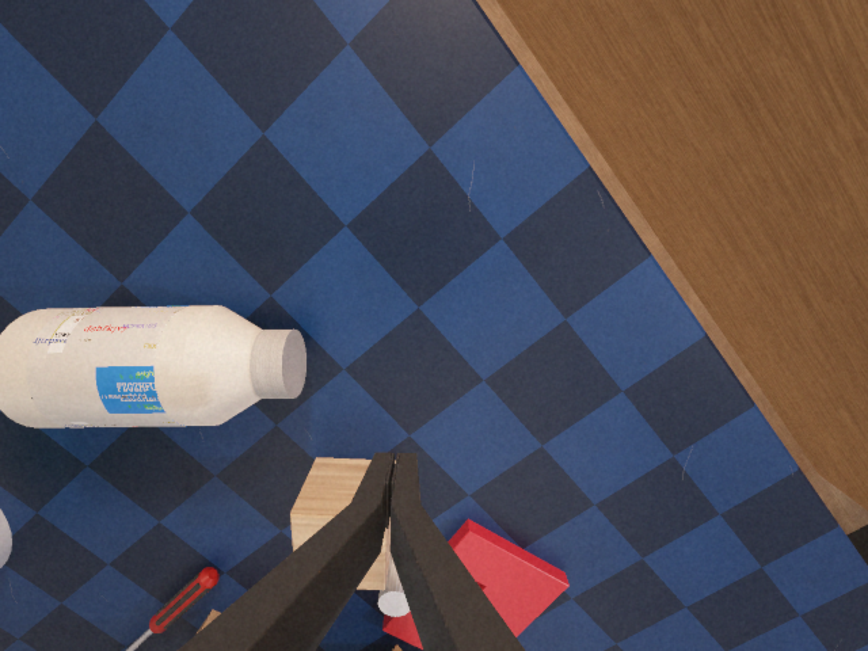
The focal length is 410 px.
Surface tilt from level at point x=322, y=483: 90 degrees
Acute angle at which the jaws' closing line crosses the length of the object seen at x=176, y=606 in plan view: 46 degrees
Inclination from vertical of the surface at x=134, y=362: 64 degrees
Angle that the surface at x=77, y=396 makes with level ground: 3 degrees
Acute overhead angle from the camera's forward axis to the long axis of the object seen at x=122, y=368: 86 degrees
